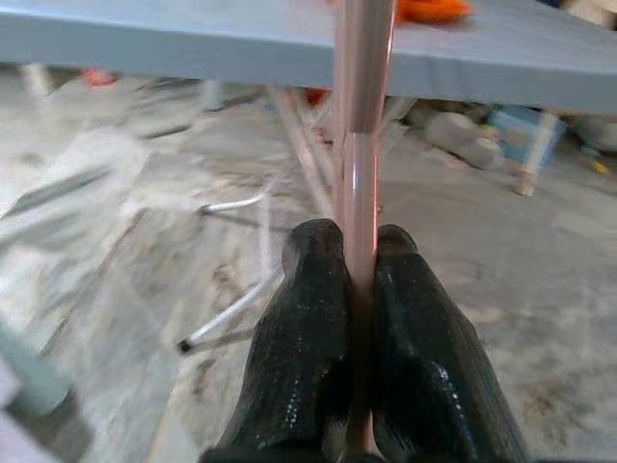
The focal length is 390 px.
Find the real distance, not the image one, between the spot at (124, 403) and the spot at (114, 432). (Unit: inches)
The estimated distance from the spot at (114, 432) to the spot at (124, 403) is 2.2 inches.

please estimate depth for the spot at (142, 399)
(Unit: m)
Seen from the camera, the spot at (142, 399) lies at a depth of 0.834 meters.

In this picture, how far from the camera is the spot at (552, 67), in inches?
In this image, the depth of the spot at (552, 67) is roughly 16.2 inches.

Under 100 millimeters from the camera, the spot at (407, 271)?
yes

